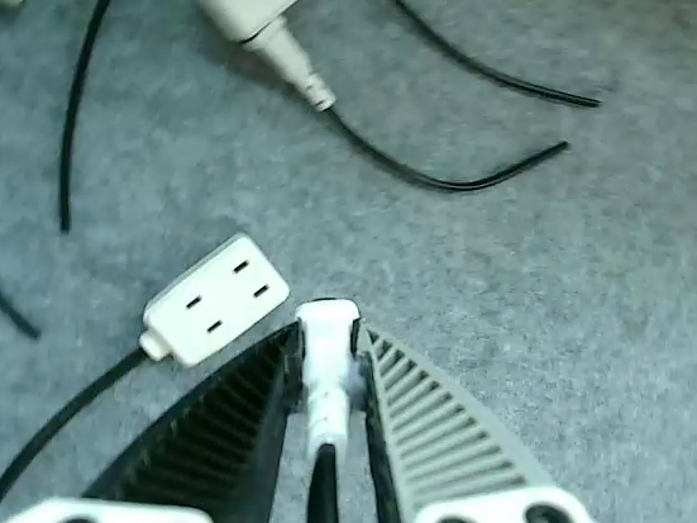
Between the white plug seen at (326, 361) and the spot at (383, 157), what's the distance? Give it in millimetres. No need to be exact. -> roughly 139 mm
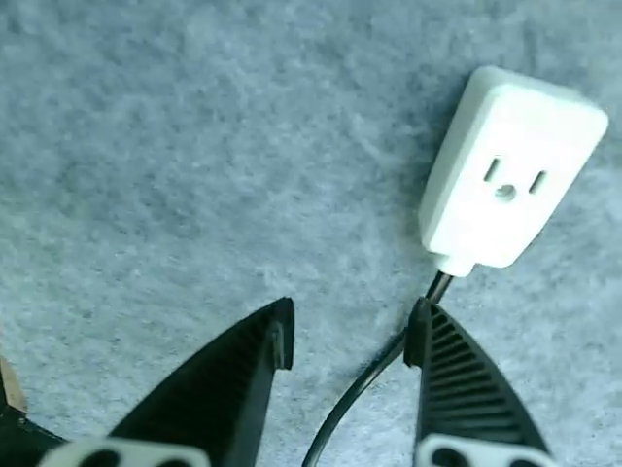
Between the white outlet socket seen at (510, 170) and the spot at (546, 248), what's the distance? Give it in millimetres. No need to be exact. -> roughly 50 mm
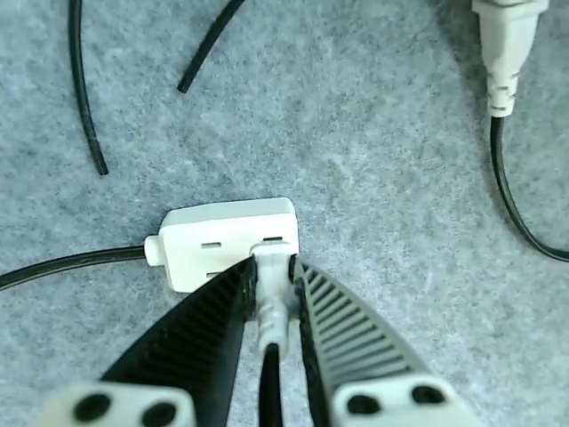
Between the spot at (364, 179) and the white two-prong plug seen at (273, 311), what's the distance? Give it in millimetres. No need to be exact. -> roughly 67 mm
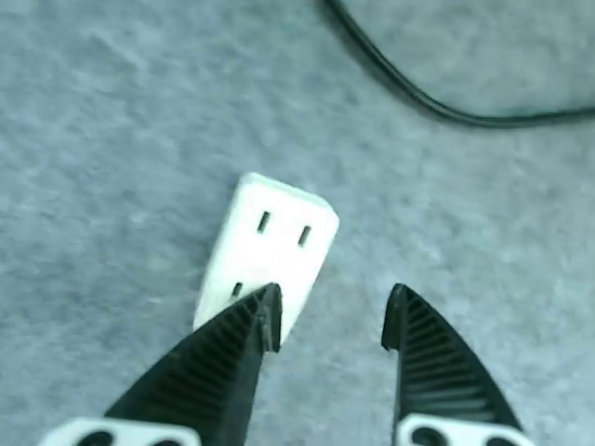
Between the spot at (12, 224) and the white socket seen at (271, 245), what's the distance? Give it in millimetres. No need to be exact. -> roughly 80 mm
